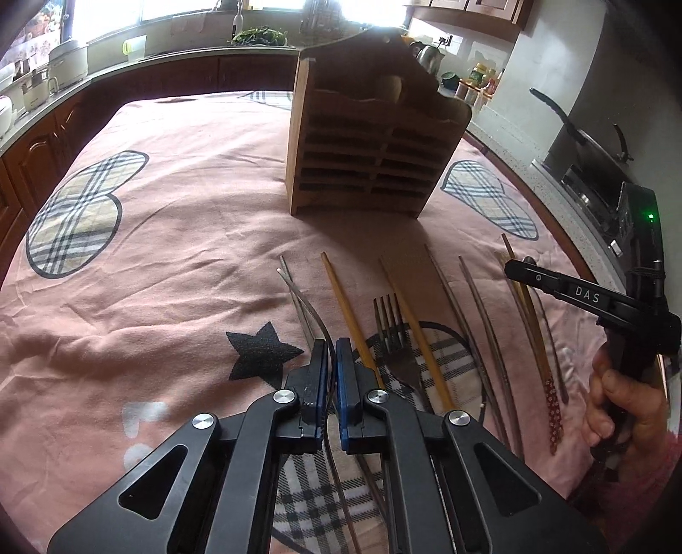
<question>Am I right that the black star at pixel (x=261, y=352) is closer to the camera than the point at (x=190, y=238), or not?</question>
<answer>Yes.</answer>
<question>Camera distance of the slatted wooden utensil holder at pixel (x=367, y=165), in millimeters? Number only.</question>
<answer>209</answer>
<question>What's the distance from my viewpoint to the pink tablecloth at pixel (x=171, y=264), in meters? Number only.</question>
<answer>0.174</answer>
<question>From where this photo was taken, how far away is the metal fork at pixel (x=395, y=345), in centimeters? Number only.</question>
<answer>17.6</answer>
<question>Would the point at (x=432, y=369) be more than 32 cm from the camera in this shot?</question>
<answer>No.</answer>
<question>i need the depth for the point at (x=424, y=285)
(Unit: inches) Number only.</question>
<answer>8.4</answer>
